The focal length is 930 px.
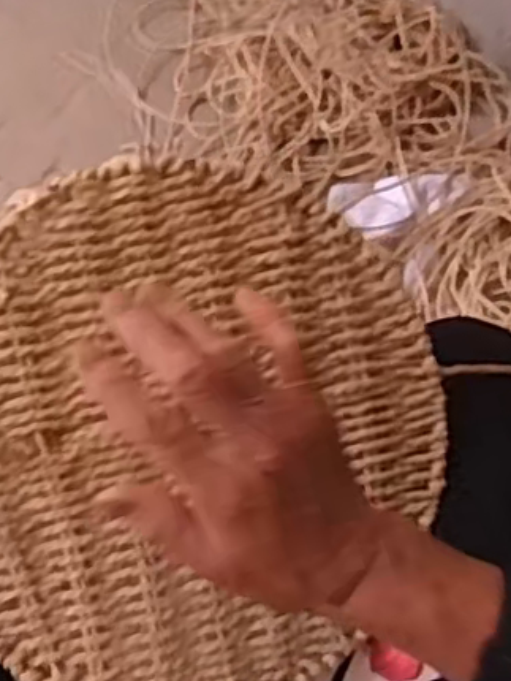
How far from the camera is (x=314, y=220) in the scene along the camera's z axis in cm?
50.0

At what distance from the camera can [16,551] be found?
44.8cm

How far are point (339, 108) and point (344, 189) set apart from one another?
138 mm

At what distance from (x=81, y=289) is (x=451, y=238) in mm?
860

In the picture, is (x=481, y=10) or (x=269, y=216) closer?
(x=269, y=216)

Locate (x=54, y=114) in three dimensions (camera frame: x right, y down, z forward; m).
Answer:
(-0.290, -0.322, 1.350)

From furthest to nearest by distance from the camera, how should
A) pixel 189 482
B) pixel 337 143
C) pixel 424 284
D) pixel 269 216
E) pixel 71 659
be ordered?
pixel 337 143
pixel 424 284
pixel 269 216
pixel 71 659
pixel 189 482

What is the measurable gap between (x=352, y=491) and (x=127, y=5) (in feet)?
3.883

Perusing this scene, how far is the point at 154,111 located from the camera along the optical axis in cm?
129.9

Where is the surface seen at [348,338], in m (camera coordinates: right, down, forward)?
(0.050, -0.001, 0.505)

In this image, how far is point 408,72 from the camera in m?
1.340

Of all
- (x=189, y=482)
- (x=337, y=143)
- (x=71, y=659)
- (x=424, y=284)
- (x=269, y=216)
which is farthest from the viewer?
(x=337, y=143)

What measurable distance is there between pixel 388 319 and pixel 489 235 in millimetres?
746

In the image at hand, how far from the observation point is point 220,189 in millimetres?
487

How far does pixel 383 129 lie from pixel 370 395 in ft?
2.839

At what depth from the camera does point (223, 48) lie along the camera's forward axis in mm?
1384

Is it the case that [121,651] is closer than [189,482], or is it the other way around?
[189,482]

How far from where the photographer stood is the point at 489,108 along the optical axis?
1.343 metres

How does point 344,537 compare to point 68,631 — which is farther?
point 68,631

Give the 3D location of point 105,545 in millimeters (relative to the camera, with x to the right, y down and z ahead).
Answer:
(-76, 104, 460)

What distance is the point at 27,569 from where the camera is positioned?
0.449 m

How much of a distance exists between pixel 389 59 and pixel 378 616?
3.554ft

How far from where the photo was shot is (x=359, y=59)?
1344 millimetres
